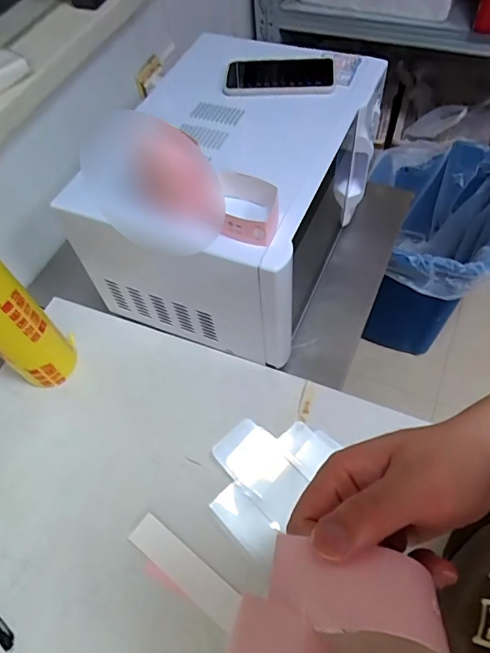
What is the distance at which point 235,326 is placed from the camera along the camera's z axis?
2.202 ft

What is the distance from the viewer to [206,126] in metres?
0.66

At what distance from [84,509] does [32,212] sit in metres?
0.58

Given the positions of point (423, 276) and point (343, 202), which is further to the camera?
point (423, 276)

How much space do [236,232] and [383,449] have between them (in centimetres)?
33.7

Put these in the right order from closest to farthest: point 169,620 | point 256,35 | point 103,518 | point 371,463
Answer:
point 371,463
point 169,620
point 103,518
point 256,35

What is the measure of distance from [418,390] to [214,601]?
4.900 ft

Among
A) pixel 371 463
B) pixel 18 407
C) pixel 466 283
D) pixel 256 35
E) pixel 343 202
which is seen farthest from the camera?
pixel 256 35

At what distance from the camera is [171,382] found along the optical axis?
0.73 m

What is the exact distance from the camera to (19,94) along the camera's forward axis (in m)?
0.80

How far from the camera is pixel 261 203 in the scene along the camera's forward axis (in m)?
0.56

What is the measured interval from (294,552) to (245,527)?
0.39 metres

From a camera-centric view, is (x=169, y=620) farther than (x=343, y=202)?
No

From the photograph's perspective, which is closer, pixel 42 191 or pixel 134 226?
pixel 134 226

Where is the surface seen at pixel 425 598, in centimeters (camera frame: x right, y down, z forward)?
(8.3, 12.5, 21.3)

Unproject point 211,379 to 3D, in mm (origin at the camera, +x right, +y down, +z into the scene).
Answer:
(-52, 83, 728)

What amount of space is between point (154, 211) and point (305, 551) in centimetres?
43.4

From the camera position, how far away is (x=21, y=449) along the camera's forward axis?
26.98 inches

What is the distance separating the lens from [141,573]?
581 mm

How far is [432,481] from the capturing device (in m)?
0.23

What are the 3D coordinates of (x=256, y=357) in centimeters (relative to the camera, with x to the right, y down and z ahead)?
(1.8, 4.8, 72.0)

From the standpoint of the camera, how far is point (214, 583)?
1.852ft

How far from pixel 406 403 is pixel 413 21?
130.3 centimetres
